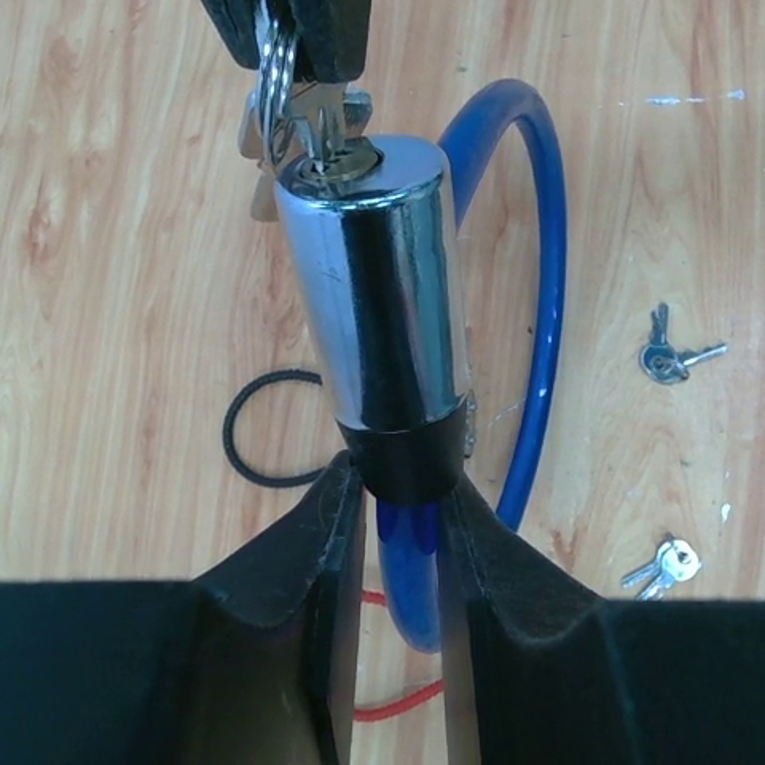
What's the grasp width for the chrome cylinder in centimeters? Leave out the unit.
2.2

How far off is the chrome cylinder from whoever took this picture in centimeters? Leave out the unit.
8.6

